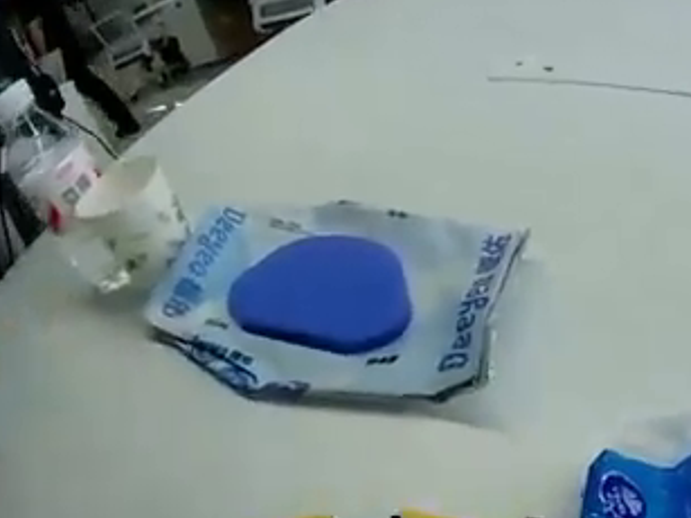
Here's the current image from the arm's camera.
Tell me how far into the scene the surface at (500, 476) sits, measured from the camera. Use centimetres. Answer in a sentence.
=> Relative to the camera, the surface at (500, 476) sits at a depth of 16.6 cm.
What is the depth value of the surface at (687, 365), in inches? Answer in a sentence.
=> The surface at (687, 365) appears at a camera distance of 6.7 in.
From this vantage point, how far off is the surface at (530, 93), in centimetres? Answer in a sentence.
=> The z-distance from the camera to the surface at (530, 93) is 39.1 cm.
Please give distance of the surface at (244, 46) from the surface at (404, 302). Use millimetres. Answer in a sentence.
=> From the surface at (244, 46) to the surface at (404, 302) it is 3621 mm.
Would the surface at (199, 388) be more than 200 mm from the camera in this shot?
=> yes
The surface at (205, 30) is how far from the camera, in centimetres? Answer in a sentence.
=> The camera is separated from the surface at (205, 30) by 356.3 cm.
